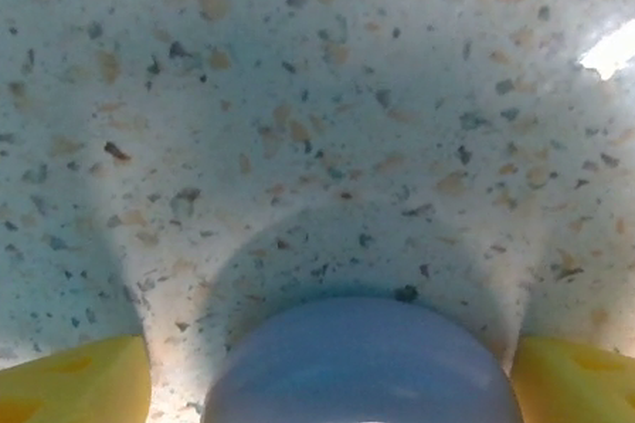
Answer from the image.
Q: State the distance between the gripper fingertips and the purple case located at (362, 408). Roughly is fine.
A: 2 centimeters
